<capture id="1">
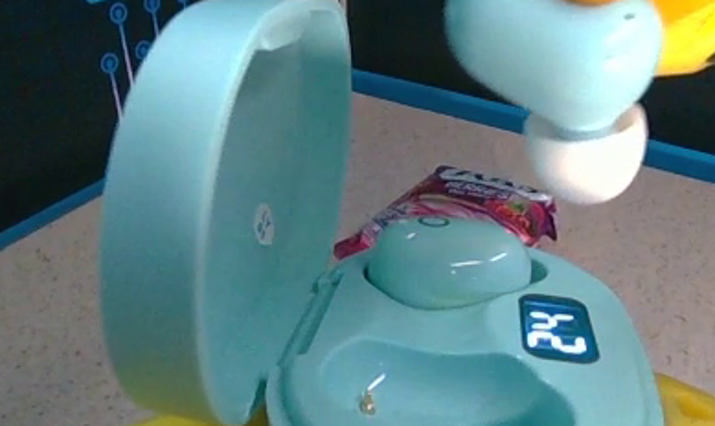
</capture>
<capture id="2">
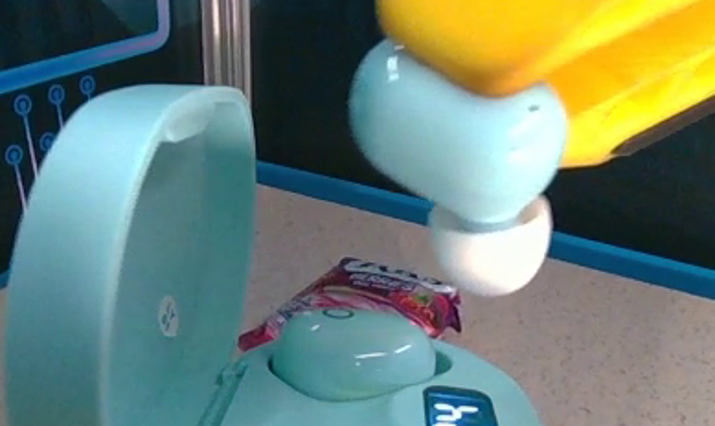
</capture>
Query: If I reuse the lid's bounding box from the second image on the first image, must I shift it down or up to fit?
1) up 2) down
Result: 1)
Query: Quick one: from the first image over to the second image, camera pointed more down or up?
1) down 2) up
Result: 2)
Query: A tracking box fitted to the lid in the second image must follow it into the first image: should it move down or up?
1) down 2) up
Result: 2)
